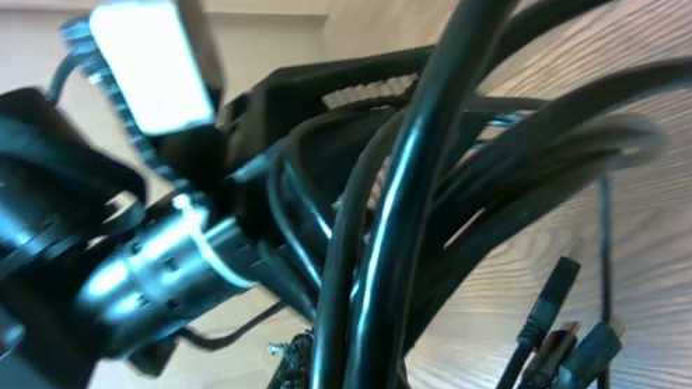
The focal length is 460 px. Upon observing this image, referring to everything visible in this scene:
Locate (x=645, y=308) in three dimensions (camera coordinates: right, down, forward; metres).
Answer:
(0.236, 0.090, 0.351)

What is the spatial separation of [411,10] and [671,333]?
49.1 cm

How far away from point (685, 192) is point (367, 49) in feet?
1.890

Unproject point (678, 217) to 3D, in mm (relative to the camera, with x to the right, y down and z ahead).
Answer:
(237, 17, 316)

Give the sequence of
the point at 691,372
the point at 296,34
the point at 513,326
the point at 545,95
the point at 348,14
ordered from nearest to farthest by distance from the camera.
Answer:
the point at 691,372 → the point at 545,95 → the point at 513,326 → the point at 348,14 → the point at 296,34

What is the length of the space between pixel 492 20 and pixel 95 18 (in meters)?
0.113

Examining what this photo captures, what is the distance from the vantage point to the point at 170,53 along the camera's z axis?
136 mm

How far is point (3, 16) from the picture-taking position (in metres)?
0.839

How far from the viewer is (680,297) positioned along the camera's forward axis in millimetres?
323

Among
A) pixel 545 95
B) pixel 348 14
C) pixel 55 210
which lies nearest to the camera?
pixel 55 210

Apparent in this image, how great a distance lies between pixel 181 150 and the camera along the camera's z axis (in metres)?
0.161

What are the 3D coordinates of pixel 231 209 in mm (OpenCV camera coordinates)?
(-39, 5, 157)

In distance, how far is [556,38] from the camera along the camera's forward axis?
1.301 ft

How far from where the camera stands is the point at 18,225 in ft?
0.582

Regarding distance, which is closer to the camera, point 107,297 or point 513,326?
point 107,297

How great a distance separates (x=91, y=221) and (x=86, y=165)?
2.3 cm

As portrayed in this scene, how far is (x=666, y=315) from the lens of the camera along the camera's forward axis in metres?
0.336

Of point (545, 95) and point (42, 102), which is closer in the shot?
point (42, 102)

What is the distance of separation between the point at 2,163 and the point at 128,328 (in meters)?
0.083

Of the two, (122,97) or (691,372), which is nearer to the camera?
(122,97)

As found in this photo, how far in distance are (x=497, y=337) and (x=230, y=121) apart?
0.464 meters

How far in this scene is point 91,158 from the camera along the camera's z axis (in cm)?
19.2

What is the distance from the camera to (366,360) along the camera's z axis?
63 mm
